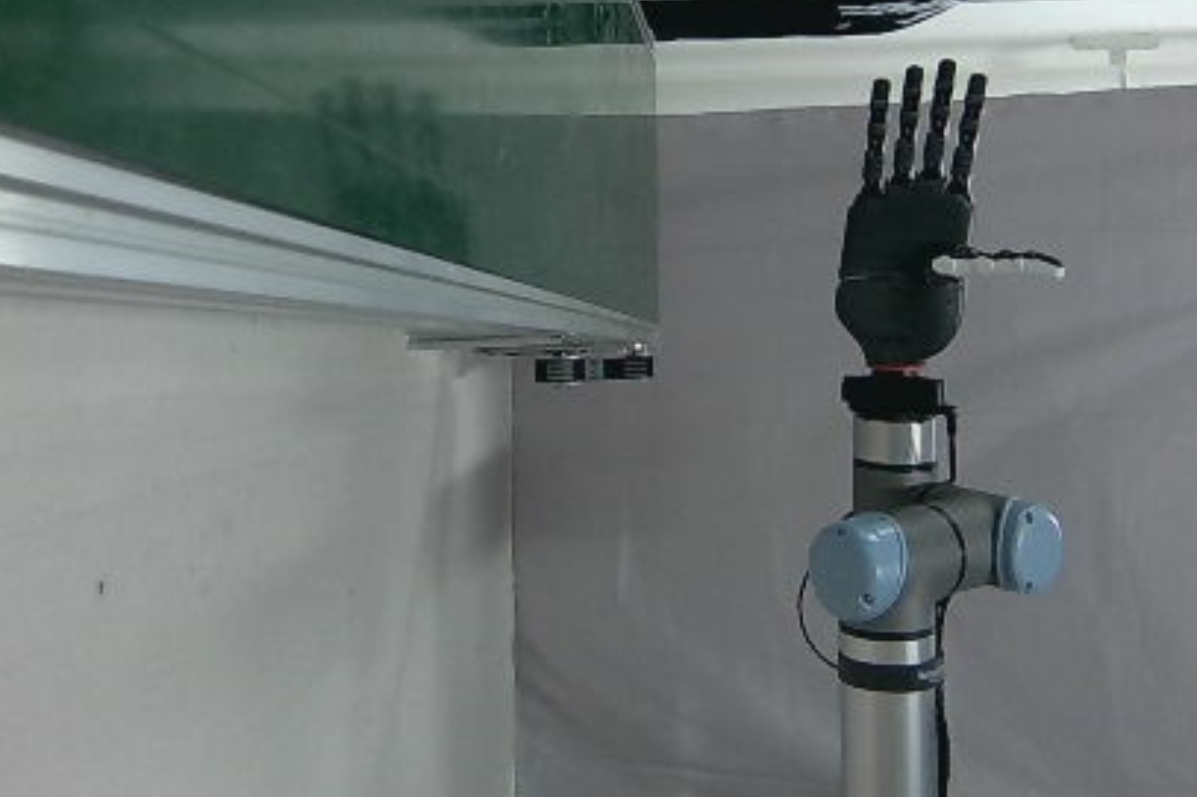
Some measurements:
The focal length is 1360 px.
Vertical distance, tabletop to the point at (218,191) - 0.0 in
